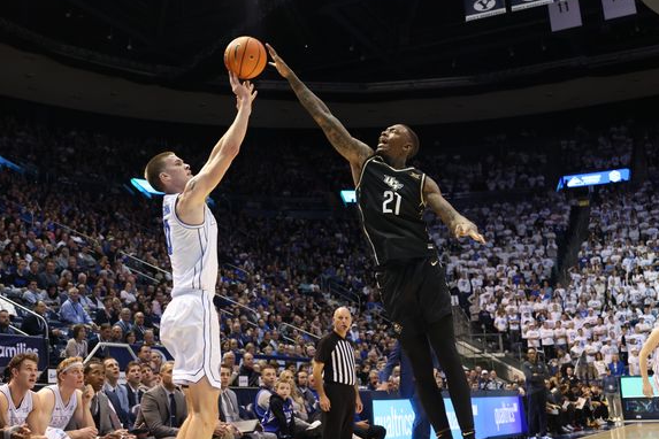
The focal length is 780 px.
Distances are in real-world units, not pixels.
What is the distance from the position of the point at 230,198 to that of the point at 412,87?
745 centimetres

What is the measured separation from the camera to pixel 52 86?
23.6 metres

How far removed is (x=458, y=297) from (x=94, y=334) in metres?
14.3

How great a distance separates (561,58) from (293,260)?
11416 mm

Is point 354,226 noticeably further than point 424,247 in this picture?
Yes

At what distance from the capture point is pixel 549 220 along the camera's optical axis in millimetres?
27577

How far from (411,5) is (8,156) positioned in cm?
1249

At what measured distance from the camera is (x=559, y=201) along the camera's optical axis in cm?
2819

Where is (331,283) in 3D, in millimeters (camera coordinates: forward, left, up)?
(25211, -75, -2066)

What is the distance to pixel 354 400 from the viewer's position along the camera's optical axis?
8.45 metres

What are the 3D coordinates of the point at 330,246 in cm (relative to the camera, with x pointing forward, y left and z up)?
(2779, -4, -96)

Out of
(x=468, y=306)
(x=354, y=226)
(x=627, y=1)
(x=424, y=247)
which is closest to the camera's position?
(x=424, y=247)

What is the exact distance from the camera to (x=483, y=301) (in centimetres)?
2375

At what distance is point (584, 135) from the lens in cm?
2987

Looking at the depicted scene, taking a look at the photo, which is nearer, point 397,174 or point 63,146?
point 397,174

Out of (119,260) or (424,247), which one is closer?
(424,247)

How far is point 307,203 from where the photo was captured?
2930 cm

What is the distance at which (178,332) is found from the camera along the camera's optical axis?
416 cm

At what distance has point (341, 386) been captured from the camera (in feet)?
27.1

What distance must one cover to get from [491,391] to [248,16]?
1109 cm

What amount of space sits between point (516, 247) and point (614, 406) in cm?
749

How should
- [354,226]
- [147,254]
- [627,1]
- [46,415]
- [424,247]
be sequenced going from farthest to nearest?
[354,226] > [147,254] > [627,1] > [46,415] > [424,247]

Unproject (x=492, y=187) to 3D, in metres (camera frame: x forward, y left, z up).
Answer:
(29.68, -6.22, 1.20)
